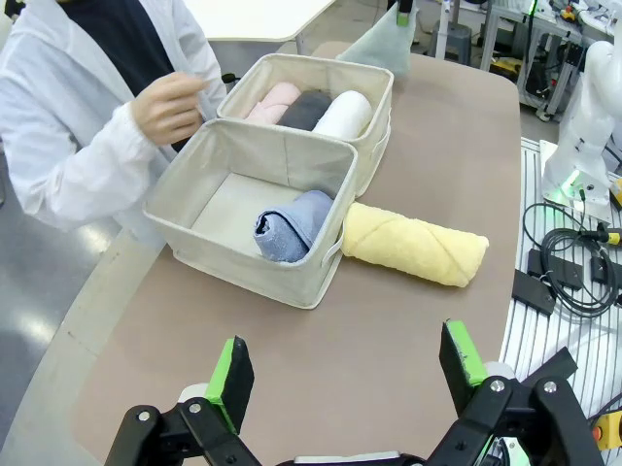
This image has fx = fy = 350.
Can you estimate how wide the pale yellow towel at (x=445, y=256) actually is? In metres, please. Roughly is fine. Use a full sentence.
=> The real width of the pale yellow towel at (x=445, y=256) is roughly 0.08 metres.
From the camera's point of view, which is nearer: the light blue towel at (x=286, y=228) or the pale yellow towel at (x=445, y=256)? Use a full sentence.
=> Of the light blue towel at (x=286, y=228) and the pale yellow towel at (x=445, y=256), the camera is closer to the light blue towel.
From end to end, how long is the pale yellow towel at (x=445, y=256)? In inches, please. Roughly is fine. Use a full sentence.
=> In the real world, the longest dimension of the pale yellow towel at (x=445, y=256) is about 8 inches.
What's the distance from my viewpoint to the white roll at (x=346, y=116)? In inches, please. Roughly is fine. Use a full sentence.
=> From where the picture was taken, the white roll at (x=346, y=116) is about 25 inches away.
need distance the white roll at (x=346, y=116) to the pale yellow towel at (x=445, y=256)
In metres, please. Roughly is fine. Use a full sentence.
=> The white roll at (x=346, y=116) and the pale yellow towel at (x=445, y=256) sit about 0.33 metres from each other.
